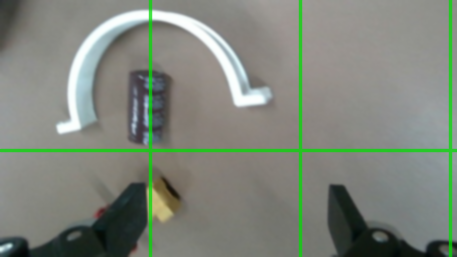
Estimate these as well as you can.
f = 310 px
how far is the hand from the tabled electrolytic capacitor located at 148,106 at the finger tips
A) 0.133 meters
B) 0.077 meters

A

